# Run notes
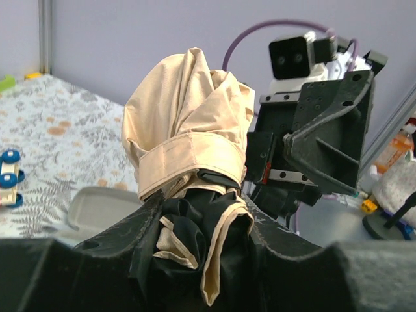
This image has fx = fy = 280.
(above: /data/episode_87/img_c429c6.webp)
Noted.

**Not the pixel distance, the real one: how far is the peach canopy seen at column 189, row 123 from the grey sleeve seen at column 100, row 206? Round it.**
About 0.44 m.

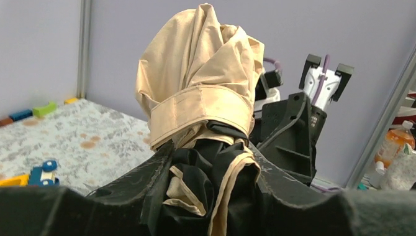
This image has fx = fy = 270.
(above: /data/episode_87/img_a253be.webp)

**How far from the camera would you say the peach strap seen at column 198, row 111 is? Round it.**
About 0.12 m.

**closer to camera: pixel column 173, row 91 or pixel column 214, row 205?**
Pixel column 214, row 205.

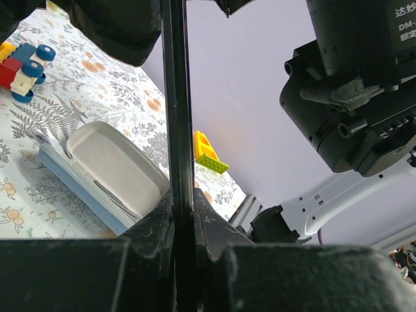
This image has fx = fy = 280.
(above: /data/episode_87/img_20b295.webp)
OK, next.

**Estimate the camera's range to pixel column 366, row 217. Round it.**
About 0.75 m.

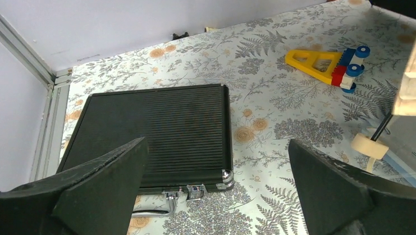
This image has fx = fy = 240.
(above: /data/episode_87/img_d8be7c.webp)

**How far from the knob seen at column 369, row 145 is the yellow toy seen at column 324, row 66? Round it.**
About 0.28 m.

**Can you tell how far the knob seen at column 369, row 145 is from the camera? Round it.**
About 0.34 m.

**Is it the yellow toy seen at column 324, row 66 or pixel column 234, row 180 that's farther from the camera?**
The yellow toy seen at column 324, row 66.

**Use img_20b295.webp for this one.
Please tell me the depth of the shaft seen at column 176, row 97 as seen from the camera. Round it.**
About 0.10 m.

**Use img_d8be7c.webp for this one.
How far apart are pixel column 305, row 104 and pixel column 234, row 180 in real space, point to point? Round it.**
About 0.23 m.

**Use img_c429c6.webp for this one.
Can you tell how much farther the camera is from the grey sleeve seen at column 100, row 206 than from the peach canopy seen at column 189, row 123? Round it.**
About 0.38 m.

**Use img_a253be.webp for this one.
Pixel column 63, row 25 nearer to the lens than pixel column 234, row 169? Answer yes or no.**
No.

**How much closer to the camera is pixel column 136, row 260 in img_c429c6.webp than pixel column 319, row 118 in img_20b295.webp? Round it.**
0.12 m.

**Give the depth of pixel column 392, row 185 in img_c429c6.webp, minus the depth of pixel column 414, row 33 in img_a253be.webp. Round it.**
0.14 m.

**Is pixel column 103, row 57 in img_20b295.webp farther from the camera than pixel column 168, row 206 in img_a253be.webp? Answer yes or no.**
Yes.

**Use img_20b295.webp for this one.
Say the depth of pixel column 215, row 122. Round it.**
About 0.83 m.

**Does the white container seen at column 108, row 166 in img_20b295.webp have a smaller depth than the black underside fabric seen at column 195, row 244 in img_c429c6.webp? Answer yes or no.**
No.

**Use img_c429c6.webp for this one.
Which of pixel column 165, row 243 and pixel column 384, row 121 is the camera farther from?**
Pixel column 384, row 121.

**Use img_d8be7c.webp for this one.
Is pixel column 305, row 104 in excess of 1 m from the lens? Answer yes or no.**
No.

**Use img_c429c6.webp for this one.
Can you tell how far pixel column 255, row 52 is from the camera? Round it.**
About 0.75 m.

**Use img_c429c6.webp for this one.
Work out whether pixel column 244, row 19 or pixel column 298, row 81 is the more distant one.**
Pixel column 244, row 19.

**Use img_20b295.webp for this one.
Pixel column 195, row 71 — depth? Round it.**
About 0.82 m.

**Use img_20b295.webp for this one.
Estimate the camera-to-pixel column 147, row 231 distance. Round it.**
About 0.09 m.

